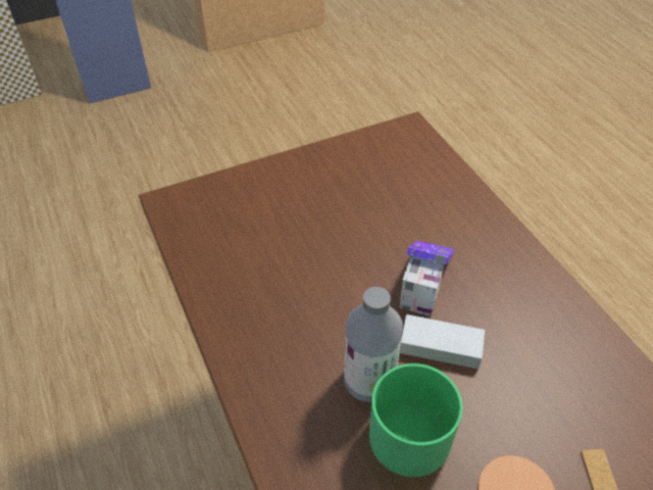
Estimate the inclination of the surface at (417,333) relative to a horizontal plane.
0 degrees
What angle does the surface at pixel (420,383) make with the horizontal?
90 degrees
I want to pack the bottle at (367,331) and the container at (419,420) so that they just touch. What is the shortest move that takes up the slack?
0.4 inches
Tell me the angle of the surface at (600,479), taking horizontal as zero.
0 degrees
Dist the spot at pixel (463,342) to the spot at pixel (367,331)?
7.3 inches
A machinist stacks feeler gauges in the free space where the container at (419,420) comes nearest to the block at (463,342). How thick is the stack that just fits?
2.6 inches
